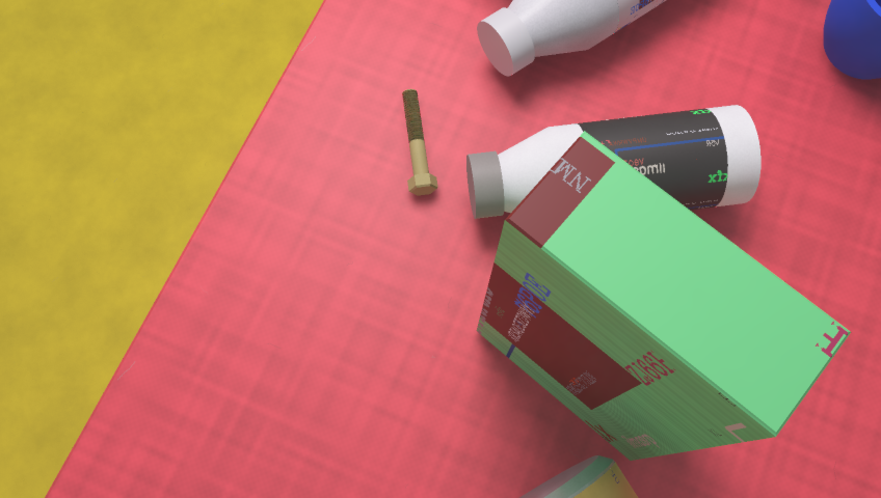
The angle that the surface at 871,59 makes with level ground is 82 deg.
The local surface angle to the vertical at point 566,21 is 41 deg.
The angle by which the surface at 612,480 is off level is 53 deg.
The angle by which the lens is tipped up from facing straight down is 17 deg.
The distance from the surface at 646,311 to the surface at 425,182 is 0.18 meters.
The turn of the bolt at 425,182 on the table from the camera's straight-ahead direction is 9 deg.
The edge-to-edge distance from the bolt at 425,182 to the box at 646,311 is 0.06 meters.
